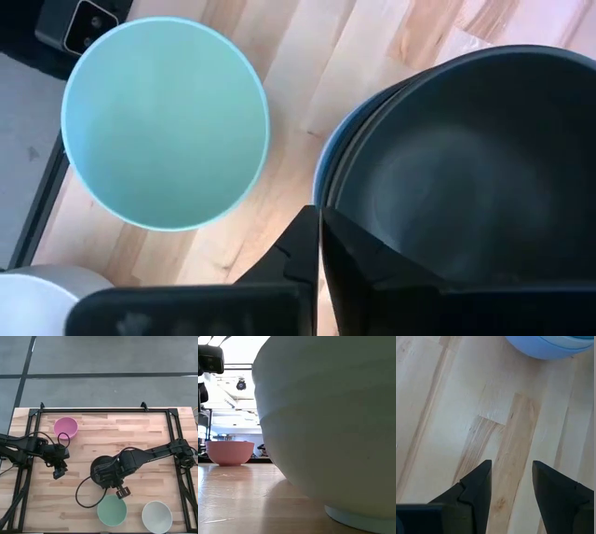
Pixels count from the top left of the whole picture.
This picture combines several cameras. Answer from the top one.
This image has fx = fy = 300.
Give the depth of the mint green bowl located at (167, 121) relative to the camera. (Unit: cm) 26.7 centimetres
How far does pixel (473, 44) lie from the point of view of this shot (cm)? 26.9 centimetres
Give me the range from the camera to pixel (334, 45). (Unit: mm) 271 millimetres
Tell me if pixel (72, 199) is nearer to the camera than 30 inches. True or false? true
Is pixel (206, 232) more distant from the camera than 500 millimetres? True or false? false
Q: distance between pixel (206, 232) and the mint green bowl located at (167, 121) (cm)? 11.0 centimetres
